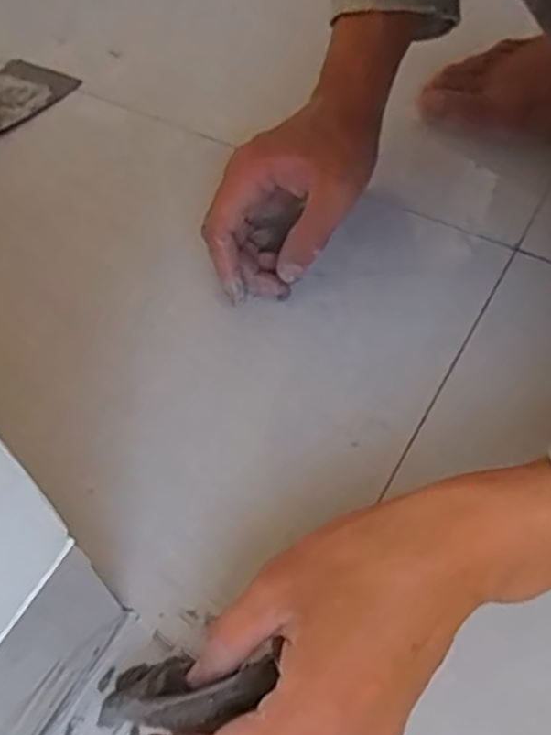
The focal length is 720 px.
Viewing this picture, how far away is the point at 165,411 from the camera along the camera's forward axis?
1.377ft

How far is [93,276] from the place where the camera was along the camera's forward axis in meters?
0.474

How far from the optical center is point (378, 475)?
1.287ft

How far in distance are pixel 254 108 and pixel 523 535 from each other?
17.35 inches

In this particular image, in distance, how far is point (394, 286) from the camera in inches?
18.65

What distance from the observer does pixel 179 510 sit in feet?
1.257

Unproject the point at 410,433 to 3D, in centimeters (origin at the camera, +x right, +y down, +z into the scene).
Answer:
(7.6, 3.8, 40.6)

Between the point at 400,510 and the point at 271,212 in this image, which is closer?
the point at 400,510

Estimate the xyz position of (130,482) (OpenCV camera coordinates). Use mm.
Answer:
(-80, 64, 391)

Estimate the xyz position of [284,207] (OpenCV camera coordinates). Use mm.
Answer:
(5, -104, 479)

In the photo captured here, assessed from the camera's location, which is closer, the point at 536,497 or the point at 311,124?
the point at 536,497

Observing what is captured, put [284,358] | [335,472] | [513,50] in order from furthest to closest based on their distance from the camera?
[513,50]
[284,358]
[335,472]

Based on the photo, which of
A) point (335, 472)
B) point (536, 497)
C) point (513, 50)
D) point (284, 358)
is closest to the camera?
point (536, 497)

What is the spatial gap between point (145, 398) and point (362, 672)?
0.743ft

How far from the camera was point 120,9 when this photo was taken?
0.653m

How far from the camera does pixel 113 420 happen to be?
0.414m

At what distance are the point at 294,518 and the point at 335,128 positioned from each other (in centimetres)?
22.7

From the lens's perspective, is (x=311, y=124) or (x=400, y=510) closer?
(x=400, y=510)

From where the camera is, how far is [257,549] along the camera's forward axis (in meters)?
0.369

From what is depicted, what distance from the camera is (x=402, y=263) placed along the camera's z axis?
0.487 metres

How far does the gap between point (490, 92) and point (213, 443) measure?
337 millimetres

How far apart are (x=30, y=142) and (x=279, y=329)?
265 mm

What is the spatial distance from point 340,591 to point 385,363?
0.199 meters
